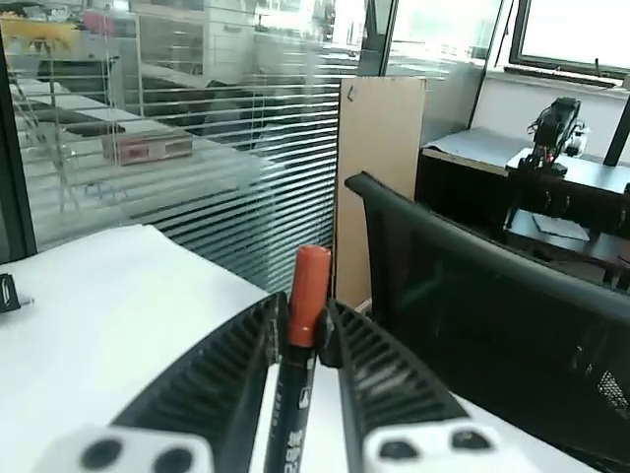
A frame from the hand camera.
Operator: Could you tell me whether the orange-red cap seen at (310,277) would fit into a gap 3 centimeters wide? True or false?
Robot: True.
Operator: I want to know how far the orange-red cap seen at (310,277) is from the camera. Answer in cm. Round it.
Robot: 13 centimeters.
